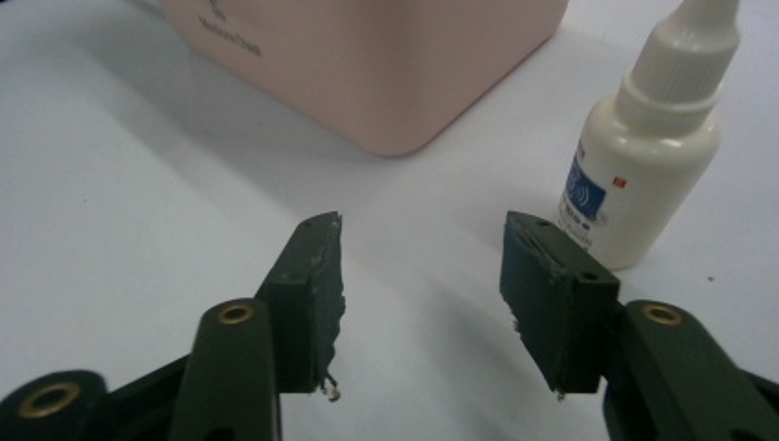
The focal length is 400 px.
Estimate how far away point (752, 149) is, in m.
0.154
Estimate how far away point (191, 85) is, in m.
0.240
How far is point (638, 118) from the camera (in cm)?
9.3
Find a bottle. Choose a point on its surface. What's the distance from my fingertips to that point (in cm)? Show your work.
Where the fingertips would meet: pixel (420, 243), depth: about 11.2 cm
Bottle: pixel (643, 157), depth: about 9.6 cm
Ahead = object depth - fingertip depth = 9.6 - 11.2 = -1.6 cm
Right of the fingertips: about 5.3 cm
Down from the fingertips: about -2.2 cm
Distance = sqrt(ahead^2 + right^2 + down^2) = sqrt((-1.6)^2 + 5.3^2 + (-2.2)^2) = 6.0 cm
